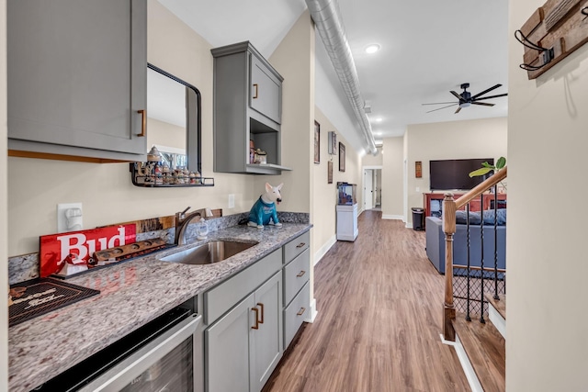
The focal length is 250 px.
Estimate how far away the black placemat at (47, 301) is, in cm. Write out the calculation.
Endpoints: (8, 326), (99, 291)
Actual size ≈ 32.4 cm
Apparent size = sqrt((99 - 8)^2 + (326 - 291)^2) = 97 px
Depth = focal length * actual size / apparent size = 250 * 32.4 / 97 = 83.5 cm
